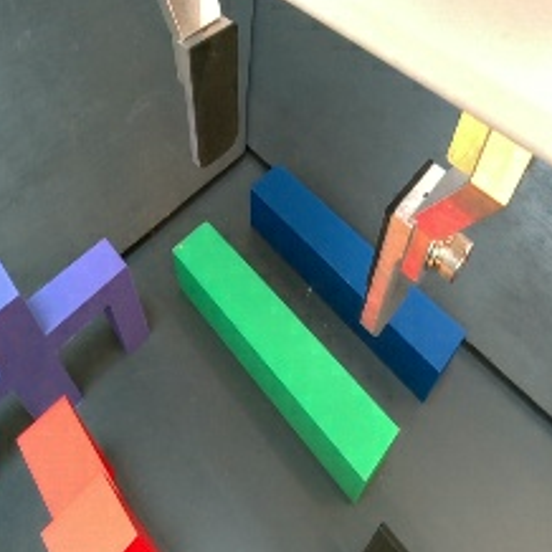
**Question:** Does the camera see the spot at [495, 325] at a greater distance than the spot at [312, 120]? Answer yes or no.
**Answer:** no

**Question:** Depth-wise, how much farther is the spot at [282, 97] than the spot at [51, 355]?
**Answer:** ~0.162 m

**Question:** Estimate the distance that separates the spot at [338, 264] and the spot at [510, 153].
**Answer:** ~0.232 m

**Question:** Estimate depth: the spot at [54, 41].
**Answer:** ~0.327 m

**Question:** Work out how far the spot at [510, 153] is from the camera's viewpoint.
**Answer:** ~0.092 m

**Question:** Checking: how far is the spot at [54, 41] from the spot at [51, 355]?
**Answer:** ~0.201 m

